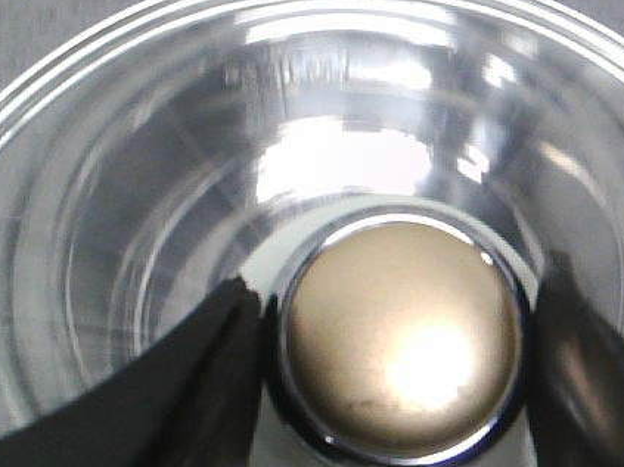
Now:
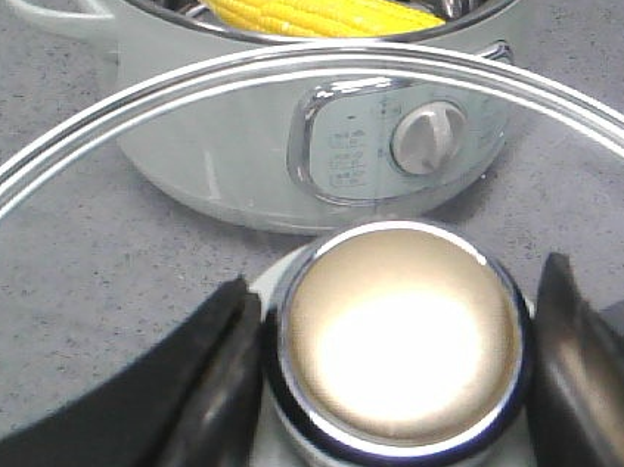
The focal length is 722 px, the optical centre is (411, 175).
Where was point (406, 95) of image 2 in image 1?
out of view
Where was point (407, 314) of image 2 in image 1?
moved
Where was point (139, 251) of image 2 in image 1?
out of view
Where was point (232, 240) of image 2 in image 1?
out of view
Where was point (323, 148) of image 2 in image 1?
out of view
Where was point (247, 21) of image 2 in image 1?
hidden
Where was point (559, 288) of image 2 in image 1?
on the gripper
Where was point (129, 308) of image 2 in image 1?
out of view
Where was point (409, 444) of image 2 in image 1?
moved
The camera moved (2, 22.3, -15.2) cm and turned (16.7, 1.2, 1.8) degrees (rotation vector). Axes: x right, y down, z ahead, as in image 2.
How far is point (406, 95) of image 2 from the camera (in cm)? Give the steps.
Same point in image 1: out of view, so can't triangulate
Depth ≈ 32.5 cm
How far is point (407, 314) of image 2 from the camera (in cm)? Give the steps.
Same point in image 1: it moved, so can't triangulate
Depth ≈ 10.8 cm
